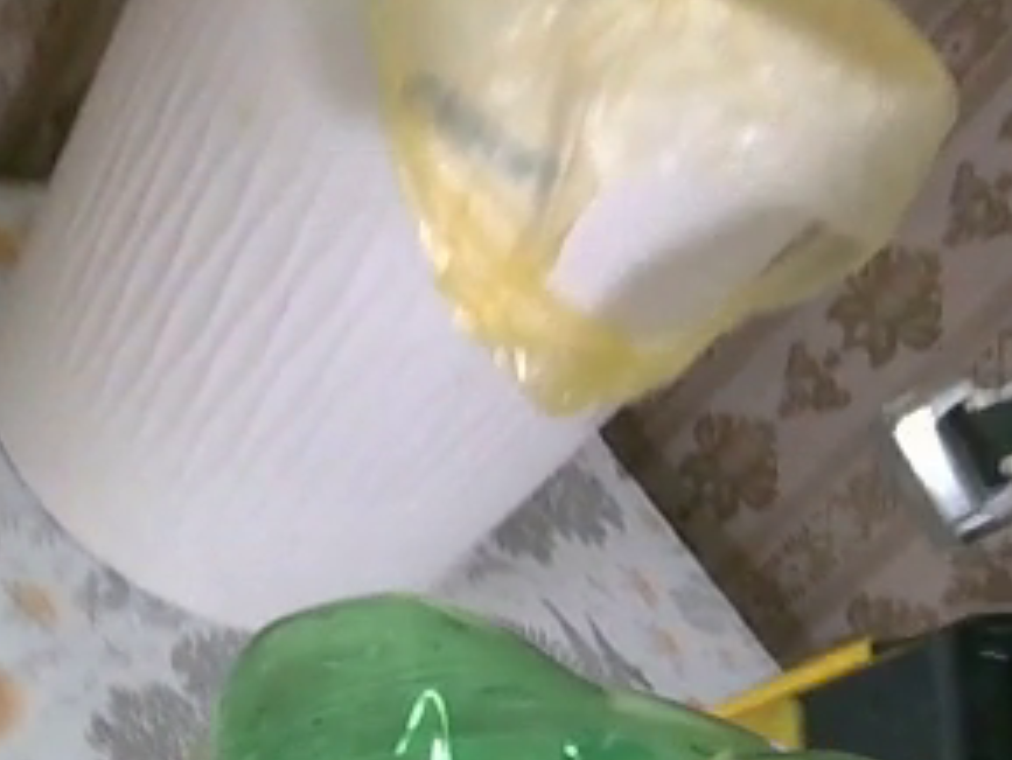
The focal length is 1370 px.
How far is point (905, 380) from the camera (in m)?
0.748
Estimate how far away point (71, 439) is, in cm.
49.4
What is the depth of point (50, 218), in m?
0.496
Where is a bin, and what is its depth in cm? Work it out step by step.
Position in the image: (243, 369)
Opposite edges: (117, 28), (724, 332)
Span in the image = sqrt((724 - 117)^2 + (332 - 28)^2) = 679 px
True span: about 22.5 cm
Distance = focal length * true span / span in the image = 1370 * 22.5 / 679 = 45.4 cm
